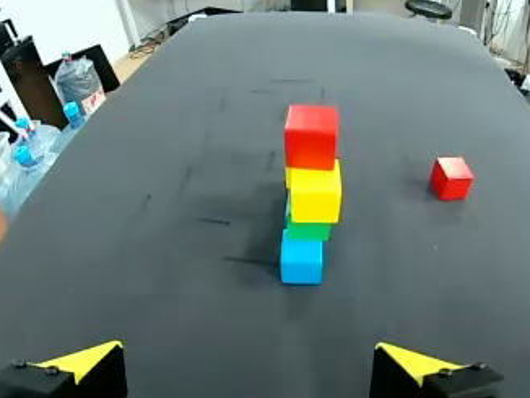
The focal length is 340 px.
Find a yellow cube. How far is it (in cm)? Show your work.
Location: (316, 190)
Edges: (312, 169), (318, 224)
Span in the image = √((318 − 312)² + (224 − 169)²) = 55 px
Actual span ≈ 3.5 cm
Distance from the camera = focal length × actual span / span in the image = 340 × 3.5 / 55 = 21.6 cm
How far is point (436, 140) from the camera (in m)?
0.349
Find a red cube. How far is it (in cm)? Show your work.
Location: (312, 125)
Edges: (285, 138), (337, 138)
Span in the image = 337 − 285 = 52 px
Actual span ≈ 3.1 cm
Distance from the camera = focal length × actual span / span in the image = 340 × 3.1 / 52 = 20.3 cm
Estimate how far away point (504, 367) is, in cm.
18.5
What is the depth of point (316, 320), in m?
0.240
